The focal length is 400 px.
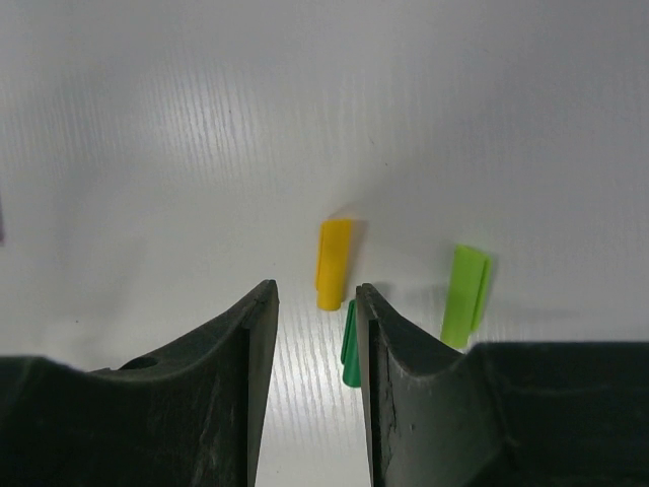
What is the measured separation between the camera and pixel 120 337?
0.23 meters

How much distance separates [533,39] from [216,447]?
0.532 feet

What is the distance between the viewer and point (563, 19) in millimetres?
140

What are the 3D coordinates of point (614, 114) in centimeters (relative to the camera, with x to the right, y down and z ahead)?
(10.0, -4.5, 13.9)

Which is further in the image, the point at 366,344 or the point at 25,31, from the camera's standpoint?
the point at 25,31

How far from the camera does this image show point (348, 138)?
6.70 inches

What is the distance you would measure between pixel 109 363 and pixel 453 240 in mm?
209

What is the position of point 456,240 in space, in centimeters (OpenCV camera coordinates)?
(5.1, 0.0, 16.3)

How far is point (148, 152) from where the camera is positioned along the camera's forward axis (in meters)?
0.20

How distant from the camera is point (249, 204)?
0.19 meters

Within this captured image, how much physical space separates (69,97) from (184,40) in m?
0.08

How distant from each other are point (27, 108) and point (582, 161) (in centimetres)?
28.1

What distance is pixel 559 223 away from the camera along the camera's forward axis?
0.15m

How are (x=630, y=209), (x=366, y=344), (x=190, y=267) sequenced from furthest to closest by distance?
(x=190, y=267)
(x=630, y=209)
(x=366, y=344)

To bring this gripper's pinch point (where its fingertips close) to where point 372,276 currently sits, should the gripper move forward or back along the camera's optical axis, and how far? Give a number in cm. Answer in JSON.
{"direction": "forward", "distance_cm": 2.7}

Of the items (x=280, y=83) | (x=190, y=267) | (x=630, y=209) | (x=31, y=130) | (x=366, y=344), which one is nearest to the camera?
(x=366, y=344)

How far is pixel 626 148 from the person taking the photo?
0.459 feet

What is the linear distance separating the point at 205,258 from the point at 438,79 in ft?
0.45

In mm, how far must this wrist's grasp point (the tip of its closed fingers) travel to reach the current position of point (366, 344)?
39

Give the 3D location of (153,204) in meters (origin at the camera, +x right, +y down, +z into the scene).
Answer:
(-0.093, -0.019, 0.207)

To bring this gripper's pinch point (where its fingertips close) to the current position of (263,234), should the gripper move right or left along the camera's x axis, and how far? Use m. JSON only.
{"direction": "left", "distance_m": 0.030}

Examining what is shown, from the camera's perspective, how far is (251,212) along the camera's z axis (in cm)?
19.0

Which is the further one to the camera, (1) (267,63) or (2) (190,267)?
(2) (190,267)

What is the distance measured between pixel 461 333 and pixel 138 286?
170 millimetres

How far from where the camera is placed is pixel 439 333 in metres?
0.17

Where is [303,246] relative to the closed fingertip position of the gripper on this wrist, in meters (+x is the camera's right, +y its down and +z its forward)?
(-0.010, -0.014, 0.035)
